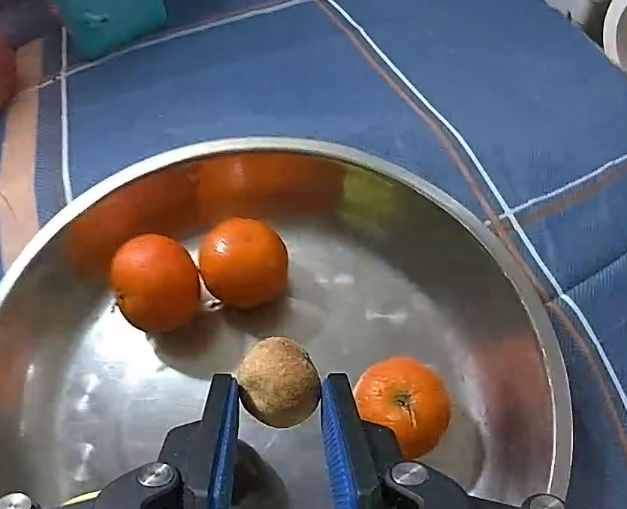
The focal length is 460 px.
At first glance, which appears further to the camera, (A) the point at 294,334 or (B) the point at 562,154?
(B) the point at 562,154

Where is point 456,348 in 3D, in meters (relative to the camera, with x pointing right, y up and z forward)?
(0.059, -0.038, 0.180)

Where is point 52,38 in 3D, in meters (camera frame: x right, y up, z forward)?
(-0.214, 0.185, 0.311)

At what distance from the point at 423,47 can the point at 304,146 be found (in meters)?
0.14

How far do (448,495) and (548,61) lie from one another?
0.31 m

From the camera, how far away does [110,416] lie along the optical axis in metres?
0.17

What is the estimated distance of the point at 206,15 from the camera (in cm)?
30.2

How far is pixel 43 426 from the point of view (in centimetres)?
16.3

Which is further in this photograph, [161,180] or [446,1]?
[446,1]

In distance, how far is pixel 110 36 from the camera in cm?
27.8

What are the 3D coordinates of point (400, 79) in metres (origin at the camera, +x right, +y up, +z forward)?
(0.054, 0.105, 0.261)

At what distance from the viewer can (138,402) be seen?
6.90 inches

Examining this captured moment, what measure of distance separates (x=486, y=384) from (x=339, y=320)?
0.07m

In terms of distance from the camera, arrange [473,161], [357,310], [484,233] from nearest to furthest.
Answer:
[484,233], [357,310], [473,161]

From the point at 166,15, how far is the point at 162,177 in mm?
184

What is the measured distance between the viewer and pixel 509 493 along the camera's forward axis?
142 mm

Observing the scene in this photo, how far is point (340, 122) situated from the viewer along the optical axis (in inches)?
9.51

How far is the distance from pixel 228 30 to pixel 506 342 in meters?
0.26

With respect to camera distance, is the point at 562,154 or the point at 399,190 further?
the point at 562,154

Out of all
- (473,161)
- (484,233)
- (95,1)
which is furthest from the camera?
(95,1)

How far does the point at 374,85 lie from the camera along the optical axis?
0.843 feet

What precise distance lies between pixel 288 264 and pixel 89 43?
22.5 cm

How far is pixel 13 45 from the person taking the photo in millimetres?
306
